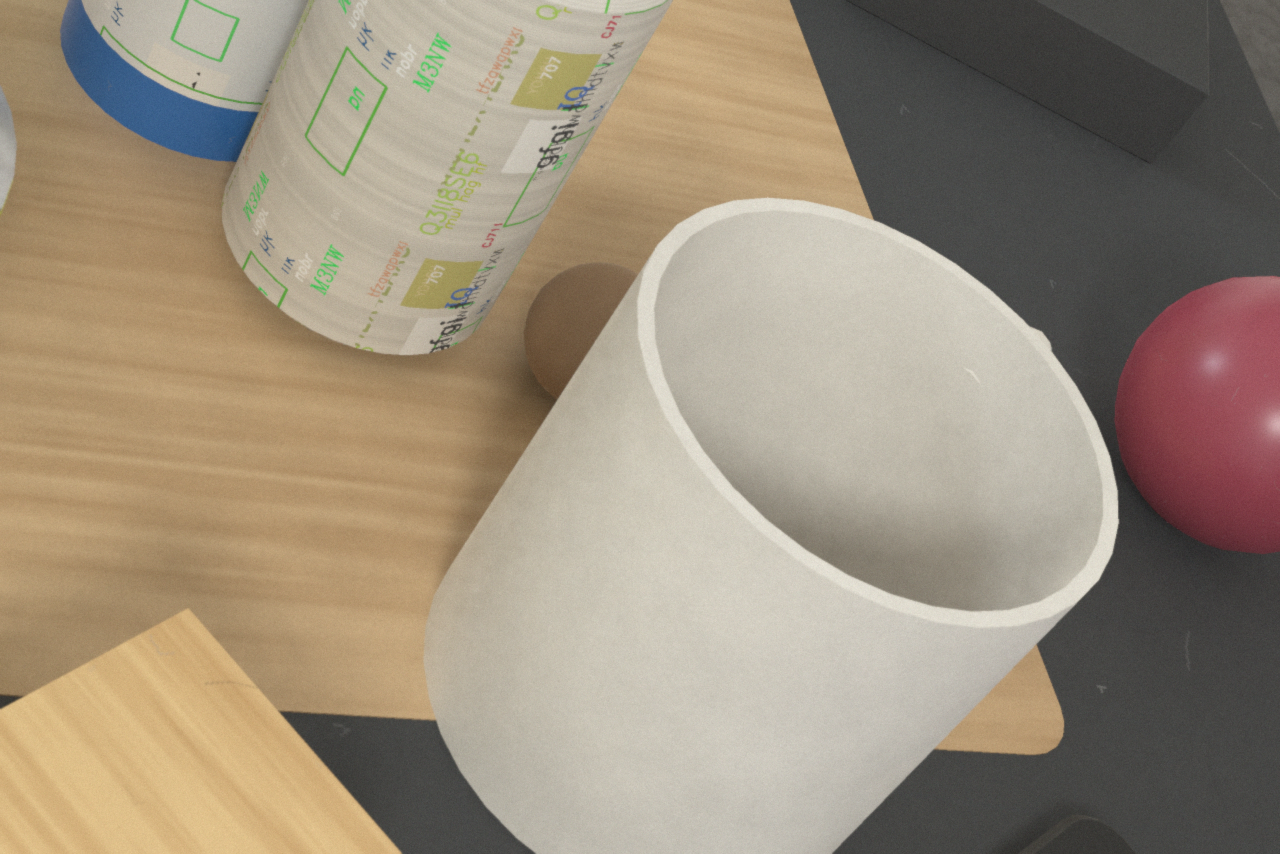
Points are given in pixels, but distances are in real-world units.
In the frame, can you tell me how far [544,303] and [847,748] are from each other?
0.13 m

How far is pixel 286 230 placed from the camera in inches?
17.20

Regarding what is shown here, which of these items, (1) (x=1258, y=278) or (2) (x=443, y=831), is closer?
(2) (x=443, y=831)

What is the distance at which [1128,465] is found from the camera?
0.53 meters

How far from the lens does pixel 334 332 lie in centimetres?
44.7

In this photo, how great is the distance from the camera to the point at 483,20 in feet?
1.29

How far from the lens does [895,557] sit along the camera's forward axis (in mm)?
434

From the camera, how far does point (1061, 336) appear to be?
1.884 feet

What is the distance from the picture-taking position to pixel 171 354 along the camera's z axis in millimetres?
435

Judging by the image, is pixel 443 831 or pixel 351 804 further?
pixel 443 831

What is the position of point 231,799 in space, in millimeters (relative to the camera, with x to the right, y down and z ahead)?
(-56, 52, 311)

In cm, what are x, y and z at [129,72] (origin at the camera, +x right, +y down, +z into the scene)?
(-10.5, -7.3, 46.2)

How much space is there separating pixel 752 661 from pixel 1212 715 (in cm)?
19.0

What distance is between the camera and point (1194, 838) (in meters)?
0.48

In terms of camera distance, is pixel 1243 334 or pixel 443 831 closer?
pixel 443 831

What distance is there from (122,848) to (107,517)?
4.54 inches

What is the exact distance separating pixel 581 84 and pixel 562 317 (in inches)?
2.47
